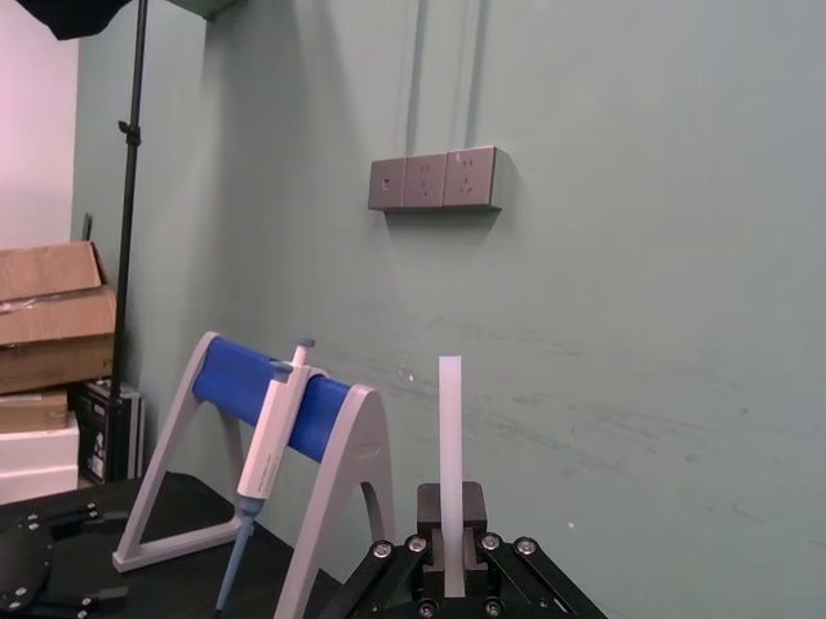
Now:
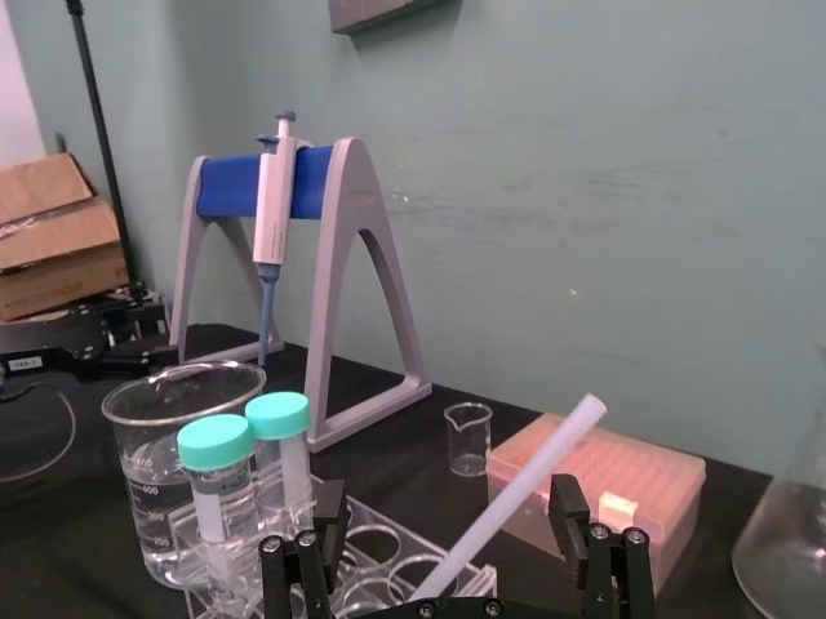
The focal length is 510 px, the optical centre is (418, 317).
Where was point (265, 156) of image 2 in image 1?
[274, 384]
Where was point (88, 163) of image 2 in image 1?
[106, 249]
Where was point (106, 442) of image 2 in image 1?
out of view
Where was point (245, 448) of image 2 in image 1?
out of view
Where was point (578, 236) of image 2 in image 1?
[584, 469]
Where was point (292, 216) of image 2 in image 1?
[290, 445]
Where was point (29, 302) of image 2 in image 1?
[2, 381]
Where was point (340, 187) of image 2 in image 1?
[346, 443]
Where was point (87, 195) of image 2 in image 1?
[96, 284]
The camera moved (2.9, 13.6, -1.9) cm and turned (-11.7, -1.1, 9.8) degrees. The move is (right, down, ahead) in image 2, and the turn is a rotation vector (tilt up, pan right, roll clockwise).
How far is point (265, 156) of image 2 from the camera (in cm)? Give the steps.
In image 1: (274, 384)
Lens distortion: small
Without the rotation = (274, 384) rotated by (11.7, 1.1, -9.8) degrees = (290, 302)
Shift in y = 302 - 156 = 146 px
Pixels from centre = 302 - 317 = -15 px
Depth = (focal length * move down - pixels from centre * move ahead) / shift = (510 * 13.6 - (-15) * (-1.9)) / 146 = (6936 - 28.5) / 146 = 6907.5 / 146 = 47.3 cm
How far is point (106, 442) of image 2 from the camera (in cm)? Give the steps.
In image 1: out of view, so can't triangulate
Estimated depth ≈ 49.6 cm
